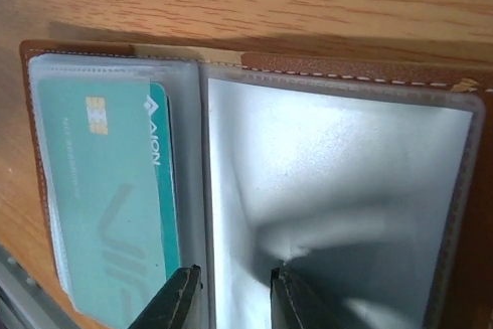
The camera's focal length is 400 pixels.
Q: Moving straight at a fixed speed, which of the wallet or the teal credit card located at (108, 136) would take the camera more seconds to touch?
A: the teal credit card
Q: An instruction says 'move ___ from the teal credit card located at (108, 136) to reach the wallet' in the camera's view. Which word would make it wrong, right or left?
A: left
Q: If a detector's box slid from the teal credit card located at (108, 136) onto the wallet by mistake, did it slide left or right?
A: right
